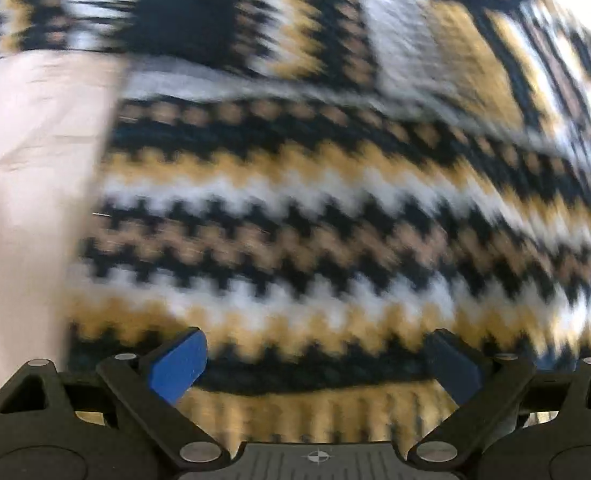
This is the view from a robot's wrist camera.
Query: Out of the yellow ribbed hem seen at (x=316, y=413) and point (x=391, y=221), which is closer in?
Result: yellow ribbed hem seen at (x=316, y=413)
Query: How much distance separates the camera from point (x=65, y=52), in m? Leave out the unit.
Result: 0.197
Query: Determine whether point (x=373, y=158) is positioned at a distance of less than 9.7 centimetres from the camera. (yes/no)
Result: No.
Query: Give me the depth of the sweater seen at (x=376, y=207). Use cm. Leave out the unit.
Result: 17.0
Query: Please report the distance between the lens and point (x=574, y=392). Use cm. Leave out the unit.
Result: 6.7
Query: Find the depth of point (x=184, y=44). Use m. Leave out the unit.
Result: 0.200
